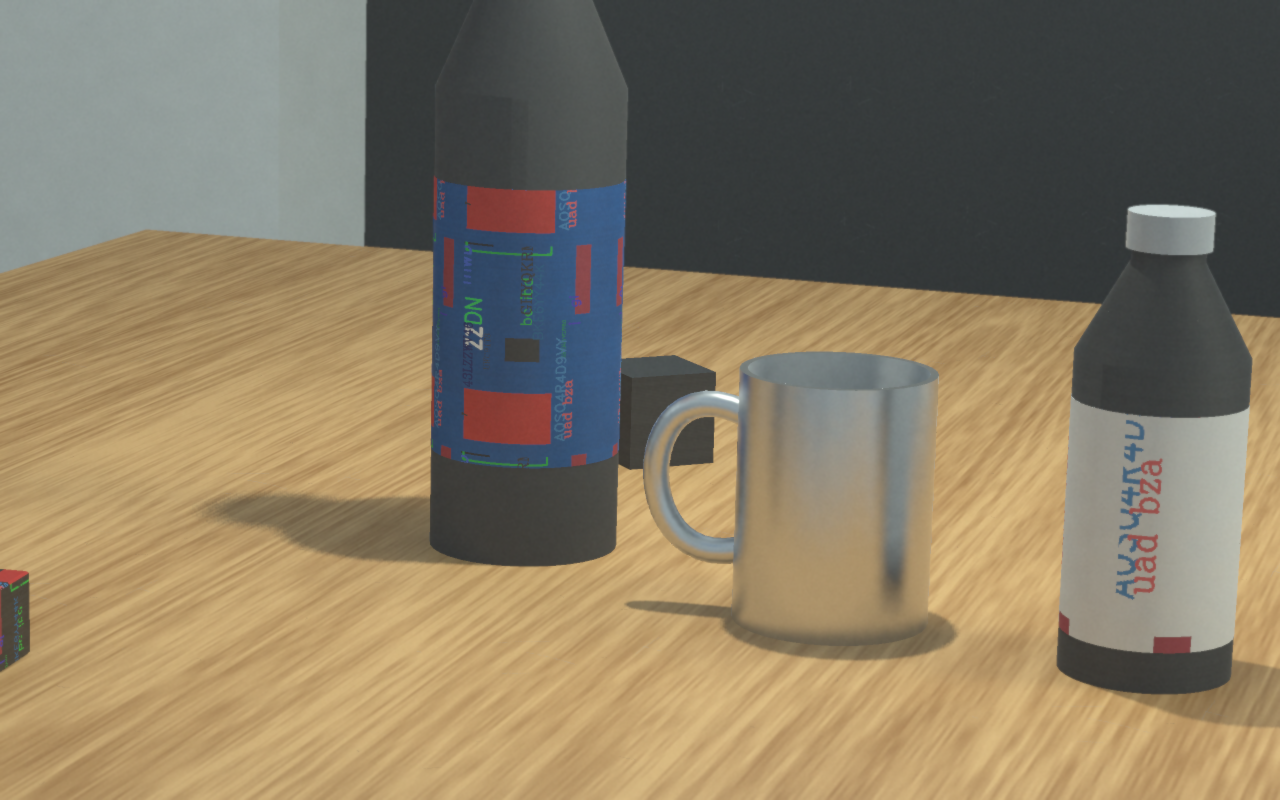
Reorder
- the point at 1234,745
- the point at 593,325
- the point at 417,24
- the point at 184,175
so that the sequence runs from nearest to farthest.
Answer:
the point at 1234,745 < the point at 593,325 < the point at 184,175 < the point at 417,24

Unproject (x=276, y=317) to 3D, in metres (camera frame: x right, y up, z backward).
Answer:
(-0.204, 0.046, -1.754)

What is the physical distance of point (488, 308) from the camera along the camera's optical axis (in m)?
1.218

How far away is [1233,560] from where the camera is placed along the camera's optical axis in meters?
1.096

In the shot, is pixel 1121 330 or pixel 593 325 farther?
pixel 593 325

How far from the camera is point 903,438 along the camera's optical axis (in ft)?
3.710

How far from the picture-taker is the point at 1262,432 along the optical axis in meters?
1.523

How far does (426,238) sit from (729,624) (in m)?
3.114

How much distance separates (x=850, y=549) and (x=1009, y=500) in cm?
25.3

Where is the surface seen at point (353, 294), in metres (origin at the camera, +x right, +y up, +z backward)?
(-0.168, 0.062, -1.833)

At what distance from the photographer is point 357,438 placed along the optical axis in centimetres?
145.6

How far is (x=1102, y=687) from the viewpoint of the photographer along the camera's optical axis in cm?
109.6

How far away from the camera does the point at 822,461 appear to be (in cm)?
112.6

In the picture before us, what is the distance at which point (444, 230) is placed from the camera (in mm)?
1228

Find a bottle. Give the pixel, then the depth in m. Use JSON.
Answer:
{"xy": [1156, 470], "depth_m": 1.074}

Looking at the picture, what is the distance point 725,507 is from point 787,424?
21.8 cm

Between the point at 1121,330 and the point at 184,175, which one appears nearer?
the point at 1121,330

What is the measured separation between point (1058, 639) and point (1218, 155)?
3638 millimetres
